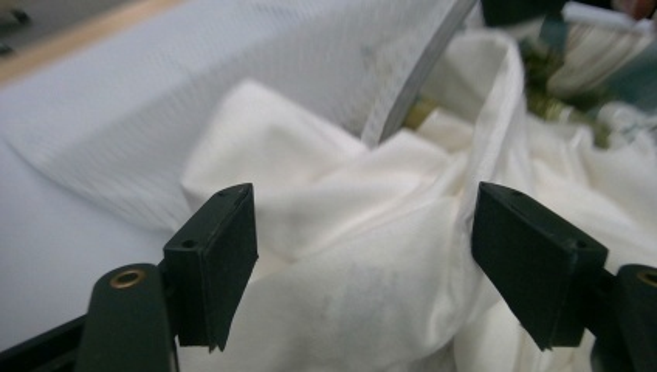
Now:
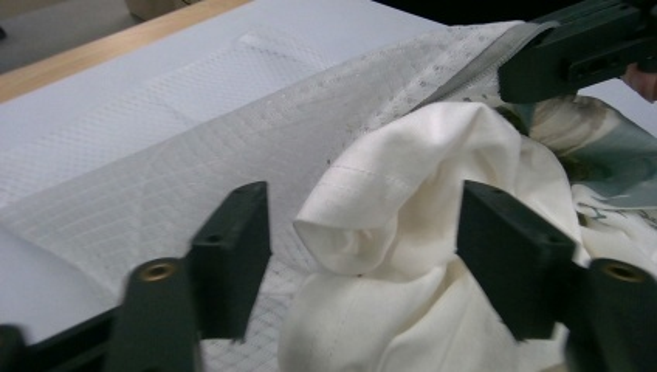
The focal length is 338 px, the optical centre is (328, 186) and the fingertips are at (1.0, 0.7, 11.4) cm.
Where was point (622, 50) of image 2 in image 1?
out of view
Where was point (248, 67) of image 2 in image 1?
[255, 26]
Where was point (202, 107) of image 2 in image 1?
[211, 63]
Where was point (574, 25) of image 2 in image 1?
out of view
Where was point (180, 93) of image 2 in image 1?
[191, 53]
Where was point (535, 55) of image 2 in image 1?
out of view
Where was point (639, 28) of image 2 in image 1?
out of view
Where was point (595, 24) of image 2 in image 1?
out of view
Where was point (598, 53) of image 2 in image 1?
out of view
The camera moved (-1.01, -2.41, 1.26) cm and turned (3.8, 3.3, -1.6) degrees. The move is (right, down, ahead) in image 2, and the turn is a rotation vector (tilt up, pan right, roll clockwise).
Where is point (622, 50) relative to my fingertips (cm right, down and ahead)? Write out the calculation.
Same point in image 1: out of view, so can't triangulate
Depth: about 13.4 cm
Right of the camera: about 11.8 cm
Down from the camera: about -5.5 cm
Offset = (right, down, depth) - fingertips = (11.8, -5.5, 13.4) - (1.0, 0.7, 11.4) = (10.8, -6.2, 2.0) cm
Is that point where the fingertips would close? no
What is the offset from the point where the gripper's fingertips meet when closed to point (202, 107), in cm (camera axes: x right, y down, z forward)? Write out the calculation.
Same point in image 1: (211, 63)
Lens distortion: small
Corrected for the turn = (211, 63) rotated by (-3.8, -3.3, 1.6) degrees = (195, 82)
Disparity in y = 82 - 107 = -25 px
Pixels from centre = 82 - 186 = -104 px
Depth = (focal length * move down - pixels from centre * move ahead) / disparity = (338 * (-2.41) - (-104) * 1.26) / (-25) = (-814.58 - (-131.04)) / (-25) = -683.54 / (-25) = 27.3 cm
Right of the camera = (x - centre x) * depth / focal length = (202 - 328) * 27.3 / 338 = -10.2 cm
Down from the camera = (y - centre y) * depth / focal length = (107 - 186) * 27.3 / 338 = -6.4 cm
Offset = (right, down, depth) - fingertips = (-10.2, -6.4, 27.3) - (1.0, 0.7, 11.4) = (-11.2, -7.1, 15.9) cm
Is that point where the fingertips would close? no
